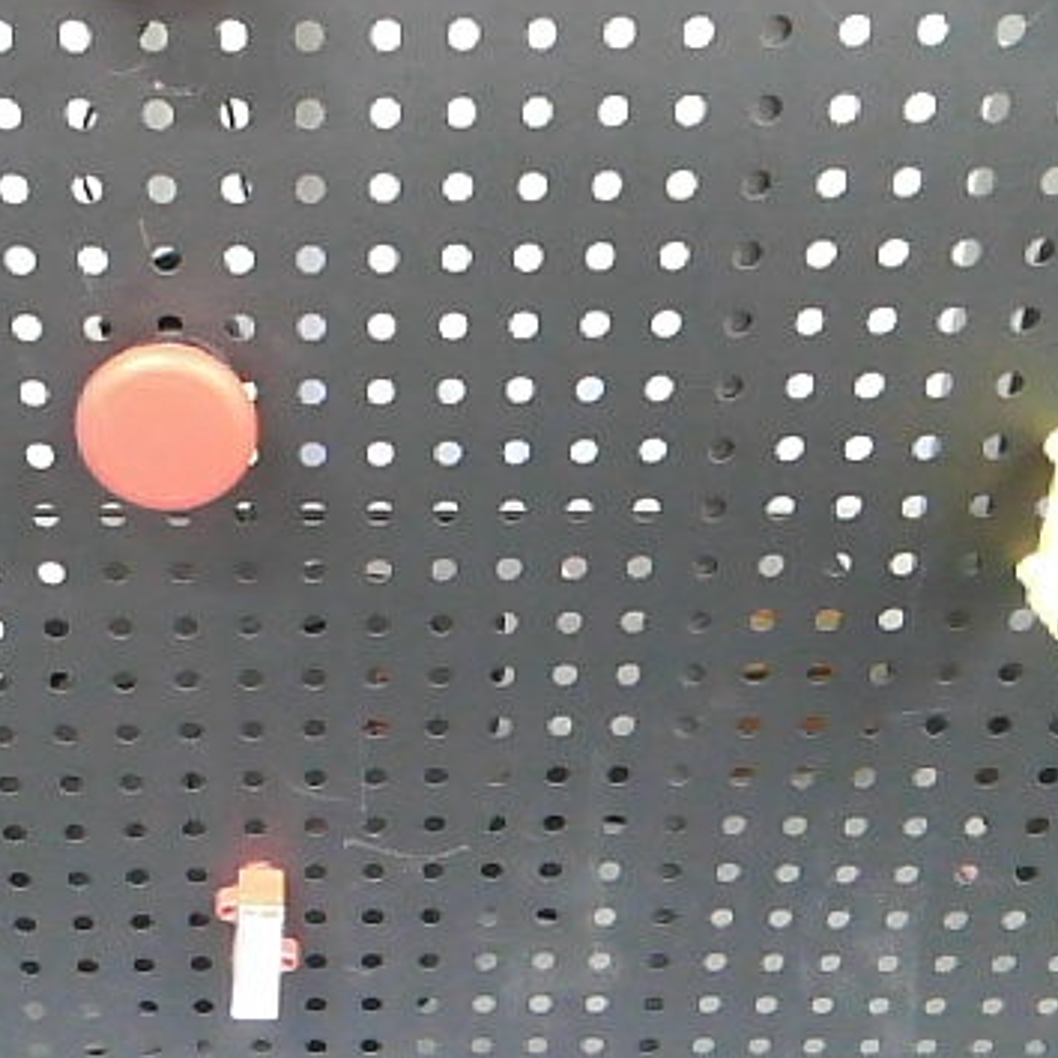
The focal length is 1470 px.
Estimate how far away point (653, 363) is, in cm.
33.0
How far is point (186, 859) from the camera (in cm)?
39.3
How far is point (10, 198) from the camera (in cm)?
31.3
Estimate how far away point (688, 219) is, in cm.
31.6
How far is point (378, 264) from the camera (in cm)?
32.1
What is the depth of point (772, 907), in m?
0.404
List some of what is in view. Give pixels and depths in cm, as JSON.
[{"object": "black perforated pegboard panel", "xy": [135, 488], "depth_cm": 31.9}]
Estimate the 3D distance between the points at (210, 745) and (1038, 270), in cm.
22.5
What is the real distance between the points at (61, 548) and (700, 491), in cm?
15.2
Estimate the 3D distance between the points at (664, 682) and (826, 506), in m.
0.060
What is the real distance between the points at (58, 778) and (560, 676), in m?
0.131
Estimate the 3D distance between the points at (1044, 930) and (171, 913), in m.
0.240
